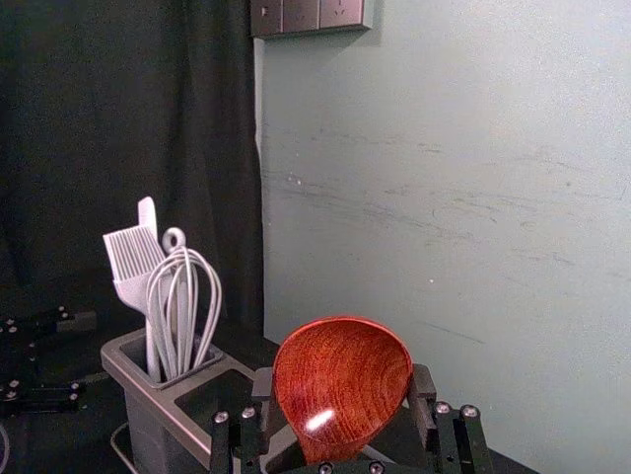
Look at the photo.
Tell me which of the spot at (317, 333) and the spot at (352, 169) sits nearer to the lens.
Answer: the spot at (317, 333)
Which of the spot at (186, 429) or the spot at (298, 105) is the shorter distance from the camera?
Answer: the spot at (186, 429)
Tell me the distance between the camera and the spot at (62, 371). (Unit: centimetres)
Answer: ~48.8cm
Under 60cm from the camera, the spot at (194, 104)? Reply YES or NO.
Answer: NO
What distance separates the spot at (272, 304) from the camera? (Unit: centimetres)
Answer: ~99.8cm
